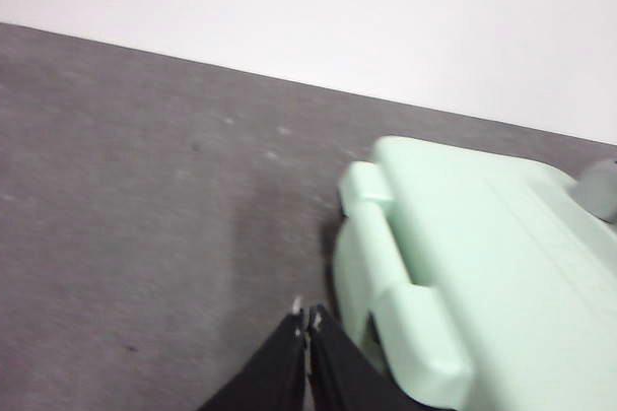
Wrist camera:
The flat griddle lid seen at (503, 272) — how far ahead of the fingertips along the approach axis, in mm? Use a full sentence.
The axial distance from the jaws to the flat griddle lid seen at (503, 272) is 93 mm.

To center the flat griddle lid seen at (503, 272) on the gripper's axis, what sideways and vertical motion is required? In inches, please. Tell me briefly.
Move the gripper 3.7 in right and 1.4 in down.

